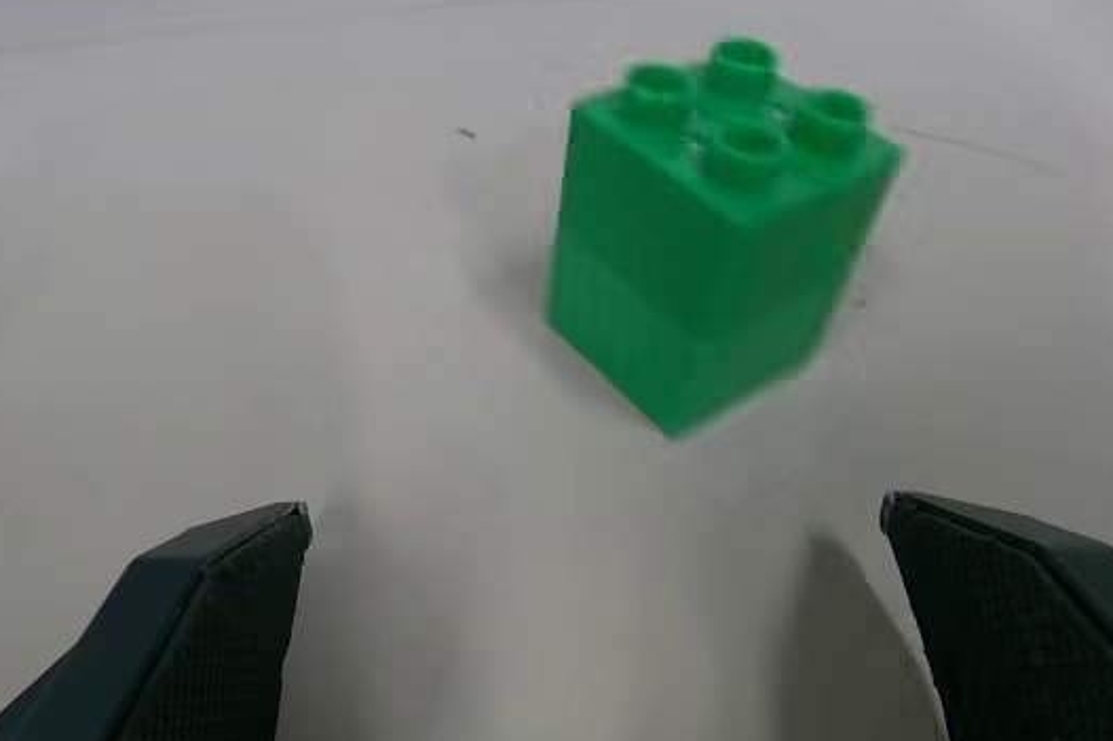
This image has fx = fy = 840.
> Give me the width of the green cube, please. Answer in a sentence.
I'd say 4.2 cm.
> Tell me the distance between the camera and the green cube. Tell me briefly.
9.7 cm from the camera.
